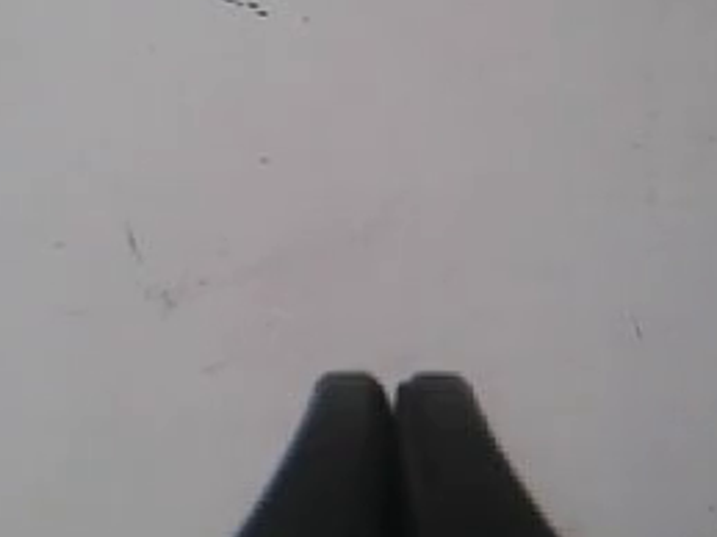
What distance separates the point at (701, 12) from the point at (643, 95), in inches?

1.2

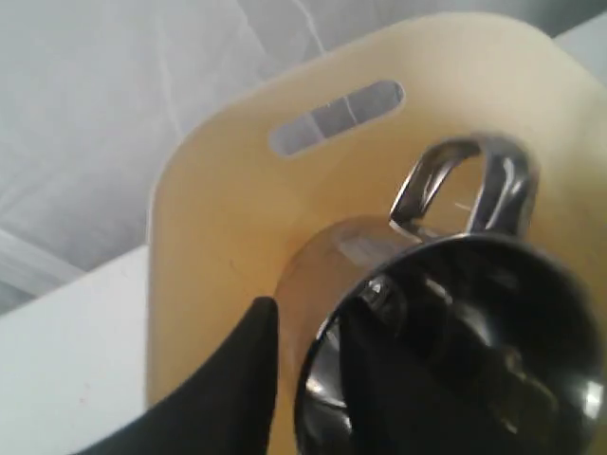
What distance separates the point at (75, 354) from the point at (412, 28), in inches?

13.6

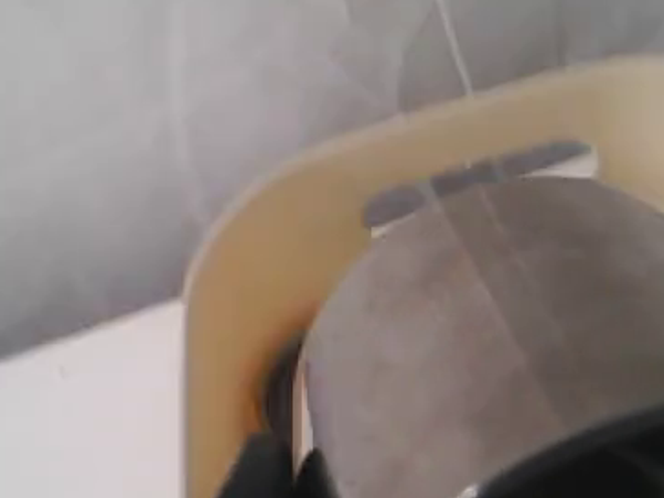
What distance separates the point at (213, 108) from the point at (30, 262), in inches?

5.5

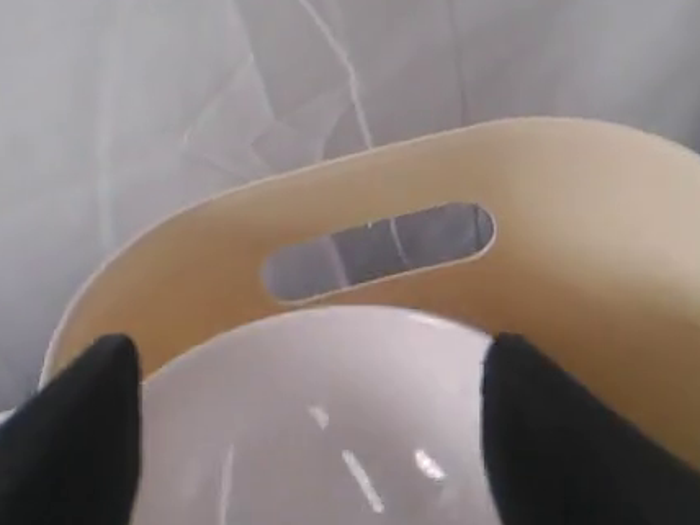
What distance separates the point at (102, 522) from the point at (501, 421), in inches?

2.0

